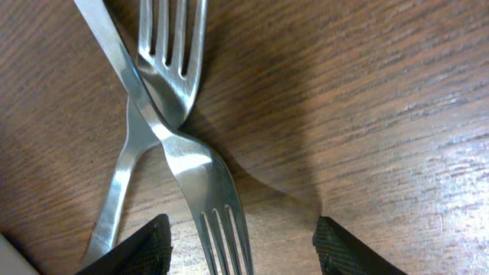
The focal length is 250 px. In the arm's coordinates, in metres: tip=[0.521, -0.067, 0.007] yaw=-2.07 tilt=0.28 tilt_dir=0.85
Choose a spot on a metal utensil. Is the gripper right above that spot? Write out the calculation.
Metal utensil: pixel (195, 163)
Spot straight below the gripper: (249, 207)
Offset right in the image ≈ -0.021 m
Offset up in the image ≈ 0.020 m
Image right, in the arm's axes = (cos(yaw), sin(yaw)) = (cos(-2.07), sin(-2.07)) = (-0.479, -0.878)
Image up, in the arm's axes = (-sin(yaw), cos(yaw)) = (0.878, -0.479)
Move = offset right × image right + offset up × image up = -0.021 × (-0.479, -0.878) + 0.020 × (0.878, -0.479) = (0.028, 0.009) m
New position = tip + move = (0.521, -0.067) + (0.028, 0.009) = (0.549, -0.058) m
Distance to move = √(0.028² + 0.009²) = 0.029 m
Lined up (within 0.02 m)? 0.029 ≥ 0.02, so no
